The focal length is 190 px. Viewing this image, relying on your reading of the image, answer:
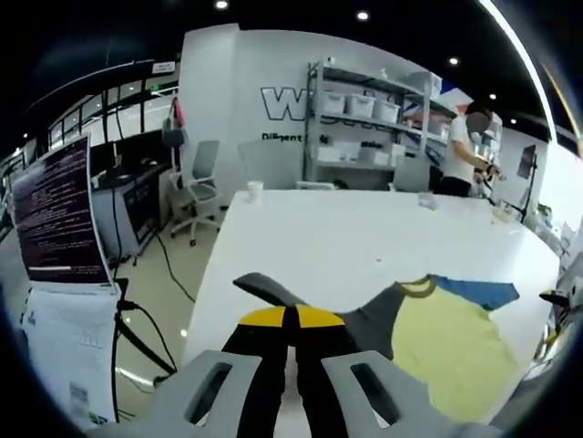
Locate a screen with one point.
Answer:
[58,214]

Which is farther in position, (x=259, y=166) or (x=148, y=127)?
(x=148, y=127)

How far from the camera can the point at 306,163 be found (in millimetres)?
2469

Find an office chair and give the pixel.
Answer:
(200, 182)

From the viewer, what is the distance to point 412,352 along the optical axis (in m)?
0.252

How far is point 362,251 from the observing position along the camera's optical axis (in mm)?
560

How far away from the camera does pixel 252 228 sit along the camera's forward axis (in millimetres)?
655

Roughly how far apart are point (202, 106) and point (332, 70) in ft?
5.121

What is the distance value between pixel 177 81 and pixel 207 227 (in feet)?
8.215

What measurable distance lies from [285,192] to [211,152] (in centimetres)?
124.5

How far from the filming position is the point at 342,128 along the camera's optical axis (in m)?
2.453

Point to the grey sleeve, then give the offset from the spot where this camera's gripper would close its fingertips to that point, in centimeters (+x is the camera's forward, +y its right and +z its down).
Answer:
[373, 315], offset (22.5, 16.9, 15.3)

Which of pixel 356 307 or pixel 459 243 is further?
pixel 459 243

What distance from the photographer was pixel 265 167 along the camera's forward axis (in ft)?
3.761

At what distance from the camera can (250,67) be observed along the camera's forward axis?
6.220 ft

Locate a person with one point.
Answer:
[460, 151]

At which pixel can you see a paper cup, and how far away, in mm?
(256, 190), 827 mm

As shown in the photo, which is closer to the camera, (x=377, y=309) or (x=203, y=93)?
(x=377, y=309)

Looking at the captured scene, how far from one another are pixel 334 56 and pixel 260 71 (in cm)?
105.1

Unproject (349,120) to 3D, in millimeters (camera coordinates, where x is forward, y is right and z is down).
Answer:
(2414, 762, -1370)

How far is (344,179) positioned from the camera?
2.689 meters

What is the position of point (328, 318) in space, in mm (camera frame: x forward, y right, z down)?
(88, 17, 51)
